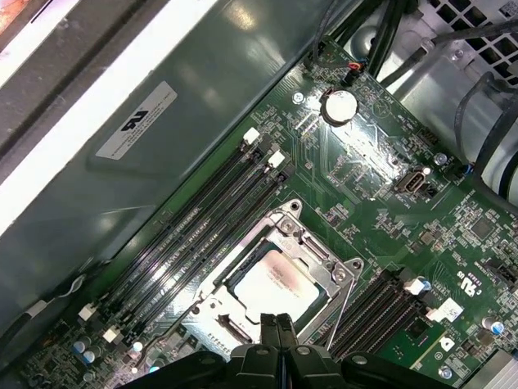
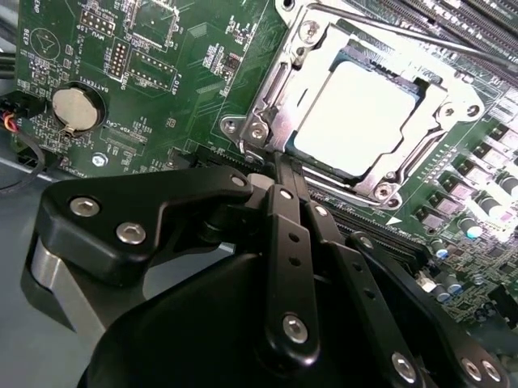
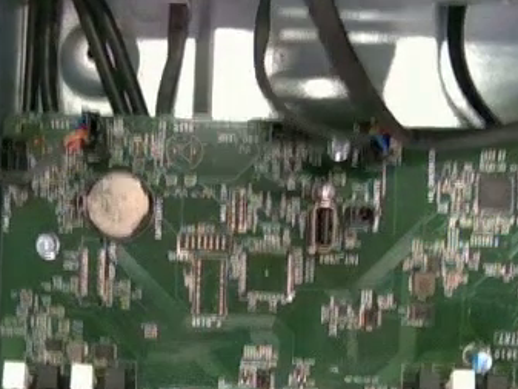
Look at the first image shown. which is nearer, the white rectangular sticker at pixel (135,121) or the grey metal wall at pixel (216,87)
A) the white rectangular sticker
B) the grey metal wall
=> A) the white rectangular sticker
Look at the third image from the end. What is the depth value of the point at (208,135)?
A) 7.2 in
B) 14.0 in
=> A) 7.2 in
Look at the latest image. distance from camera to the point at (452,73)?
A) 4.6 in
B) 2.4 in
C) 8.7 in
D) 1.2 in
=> C) 8.7 in
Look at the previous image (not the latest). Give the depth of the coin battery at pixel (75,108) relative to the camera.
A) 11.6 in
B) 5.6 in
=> B) 5.6 in
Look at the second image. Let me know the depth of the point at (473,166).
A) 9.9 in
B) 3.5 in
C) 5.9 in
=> C) 5.9 in
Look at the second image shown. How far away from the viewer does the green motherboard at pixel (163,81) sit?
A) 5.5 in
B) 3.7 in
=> A) 5.5 in
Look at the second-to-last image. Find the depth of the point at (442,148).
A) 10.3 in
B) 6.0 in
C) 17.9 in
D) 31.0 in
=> B) 6.0 in
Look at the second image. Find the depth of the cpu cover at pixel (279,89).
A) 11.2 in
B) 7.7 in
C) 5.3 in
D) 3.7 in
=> C) 5.3 in
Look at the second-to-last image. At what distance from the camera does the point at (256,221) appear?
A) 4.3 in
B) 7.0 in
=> A) 4.3 in
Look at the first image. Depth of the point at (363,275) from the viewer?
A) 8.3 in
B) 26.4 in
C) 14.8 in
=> A) 8.3 in
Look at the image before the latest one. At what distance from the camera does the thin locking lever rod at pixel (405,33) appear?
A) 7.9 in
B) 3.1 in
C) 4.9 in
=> C) 4.9 in
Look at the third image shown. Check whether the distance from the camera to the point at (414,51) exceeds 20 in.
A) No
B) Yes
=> A) No
